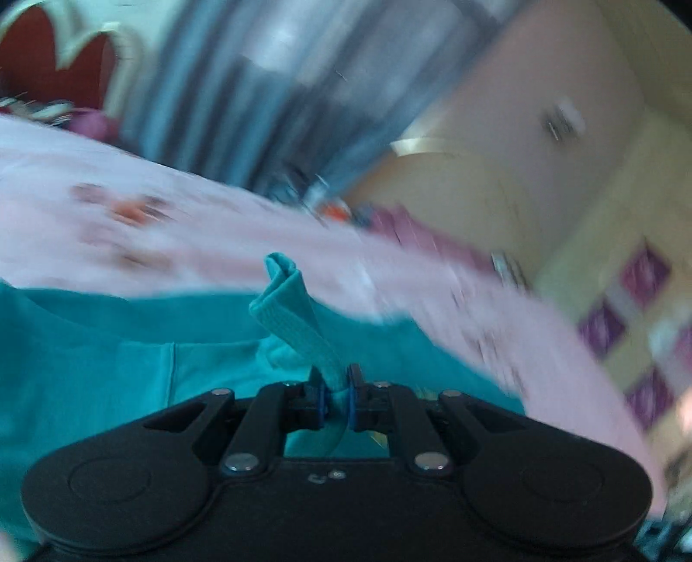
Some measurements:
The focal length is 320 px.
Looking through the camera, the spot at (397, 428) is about 7.7 centimeters away.
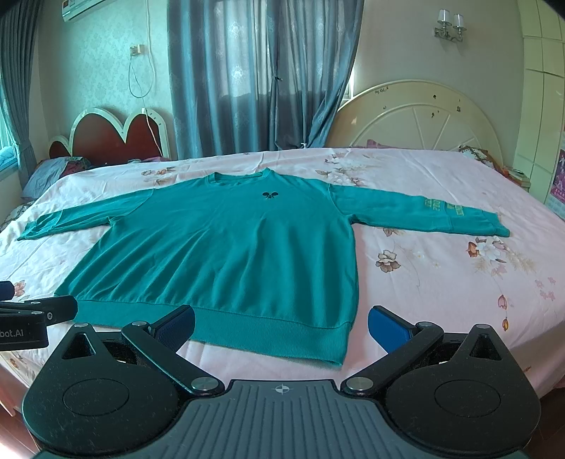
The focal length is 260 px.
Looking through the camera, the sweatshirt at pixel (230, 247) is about 42.3 centimeters away.
